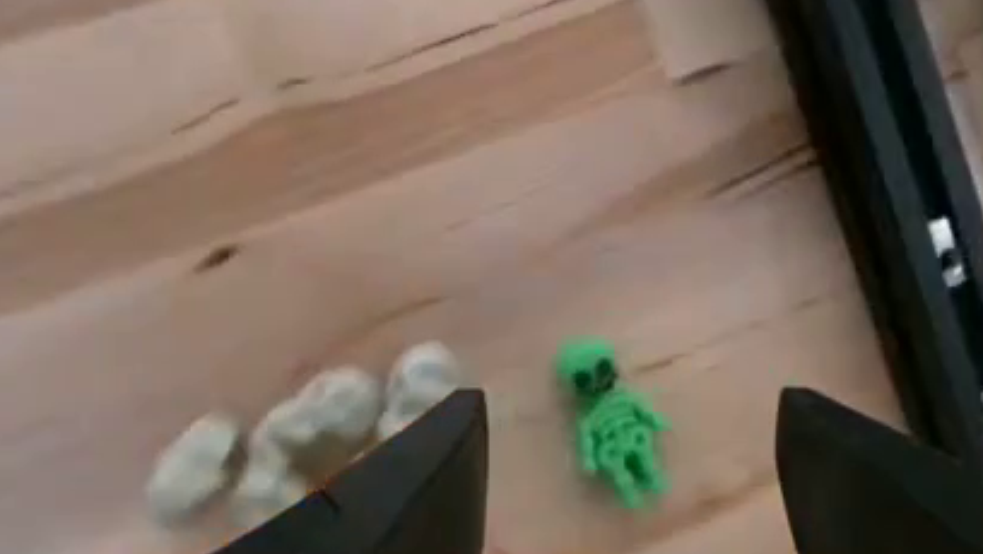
the green skeleton seen at (613, 425) forward separation from fingertips along the gripper's pointing direction: 36 millimetres
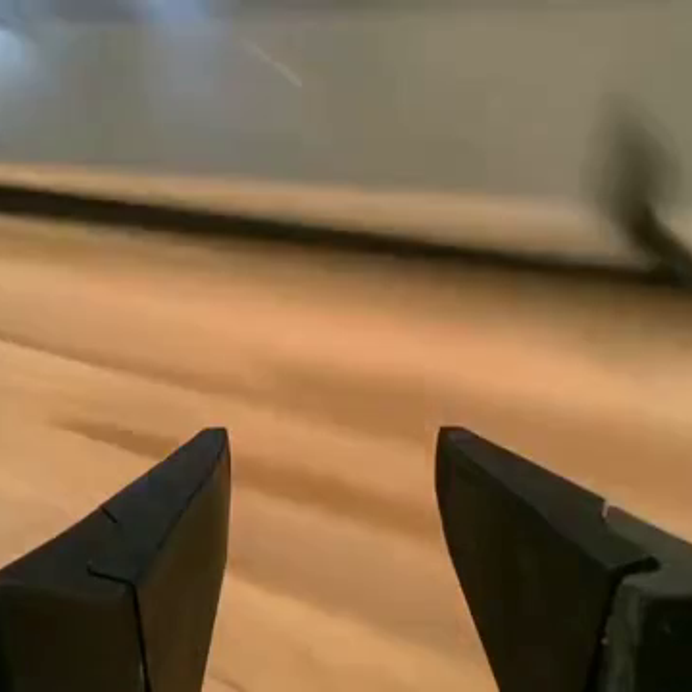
the dark rail seen at (233, 227) forward separation from fingertips along the gripper's pointing direction: 316 millimetres
